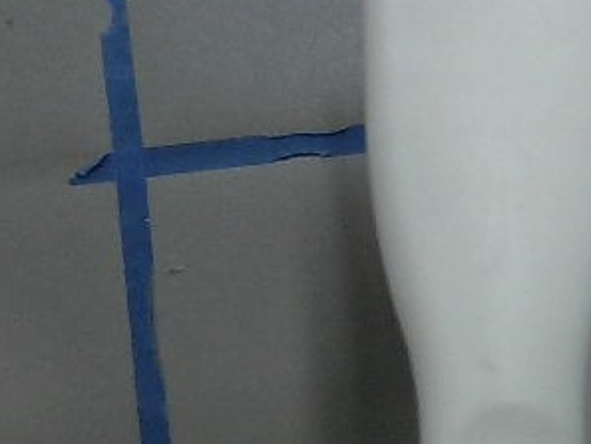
(1) Which is closer to where the photo was taken from, the surface at (490, 345) or the surface at (80, 208)?
Solution: the surface at (490, 345)
(2) Range to the surface at (205, 200) (centimetres)?
Solution: about 32.2 cm
(3) How far is the surface at (540, 225) away from the surface at (474, 423) (centimetres)?
Solution: about 3.6 cm
(4) depth of the surface at (474, 423)
Give it in centimetres.
Solution: about 15.5 cm
(5) Find the distance between the surface at (496, 152) and the camera. Give it in centimetres.
Solution: about 15.9 cm
(6) For my depth test, please say which of the surface at (126, 178) and the surface at (540, 225) is the farther object.
Solution: the surface at (126, 178)
(7) What's the length of the vector from the surface at (126, 178) to the surface at (80, 208) (centimetres)?
Solution: about 1.8 cm
